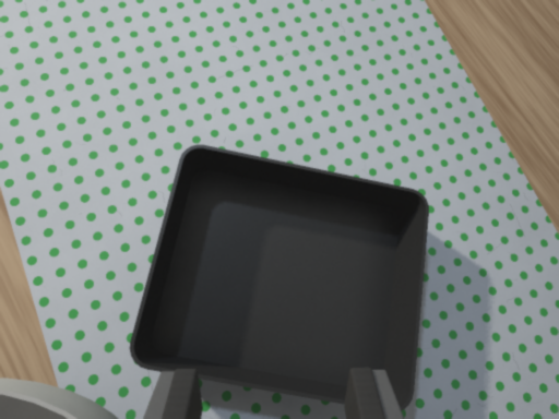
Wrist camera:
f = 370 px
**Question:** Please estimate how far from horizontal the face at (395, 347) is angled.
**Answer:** 90°

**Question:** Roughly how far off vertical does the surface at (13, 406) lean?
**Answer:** 46°

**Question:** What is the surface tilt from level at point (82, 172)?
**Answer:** 0°

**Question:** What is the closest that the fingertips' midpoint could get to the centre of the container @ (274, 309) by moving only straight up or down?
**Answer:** 0.041 m

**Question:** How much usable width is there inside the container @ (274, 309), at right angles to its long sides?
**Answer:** 0.113 m

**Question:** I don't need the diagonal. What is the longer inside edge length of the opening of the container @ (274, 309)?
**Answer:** 0.138 m

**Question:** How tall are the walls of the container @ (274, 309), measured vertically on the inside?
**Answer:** 0.037 m

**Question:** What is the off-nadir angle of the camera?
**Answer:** 15°

